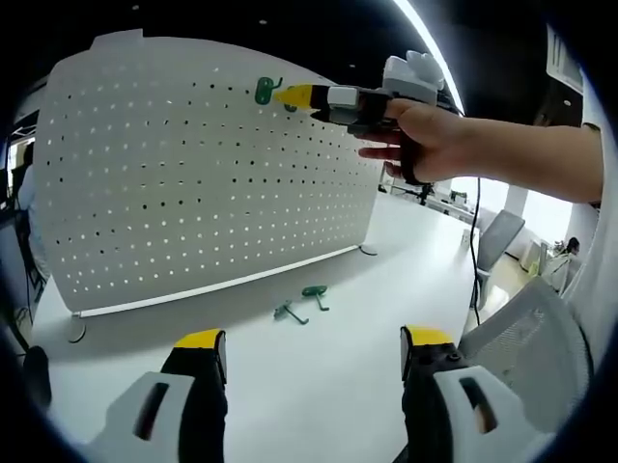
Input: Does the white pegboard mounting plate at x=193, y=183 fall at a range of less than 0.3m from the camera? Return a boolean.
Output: True
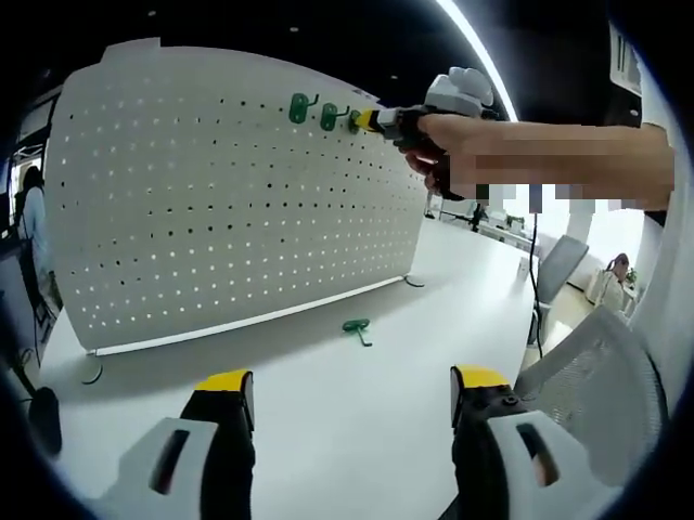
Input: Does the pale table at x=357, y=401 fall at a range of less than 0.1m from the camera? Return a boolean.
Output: False
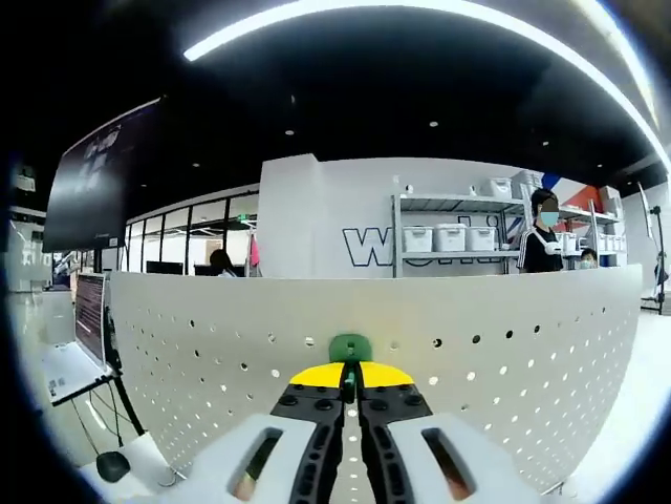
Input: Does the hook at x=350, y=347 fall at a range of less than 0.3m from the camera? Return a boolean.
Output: True
